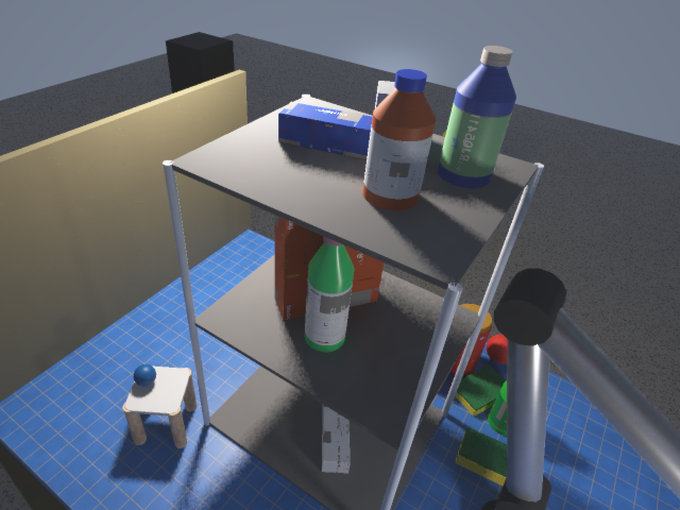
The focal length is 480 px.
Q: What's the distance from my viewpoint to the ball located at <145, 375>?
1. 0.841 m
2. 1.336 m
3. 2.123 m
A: 1. 0.841 m
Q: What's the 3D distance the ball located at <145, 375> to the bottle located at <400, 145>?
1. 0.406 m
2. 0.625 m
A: 2. 0.625 m
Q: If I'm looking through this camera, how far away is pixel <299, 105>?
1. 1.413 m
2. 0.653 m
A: 2. 0.653 m
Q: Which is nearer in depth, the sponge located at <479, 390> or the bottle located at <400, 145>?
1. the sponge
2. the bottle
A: 2. the bottle
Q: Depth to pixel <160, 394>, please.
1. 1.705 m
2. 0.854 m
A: 2. 0.854 m
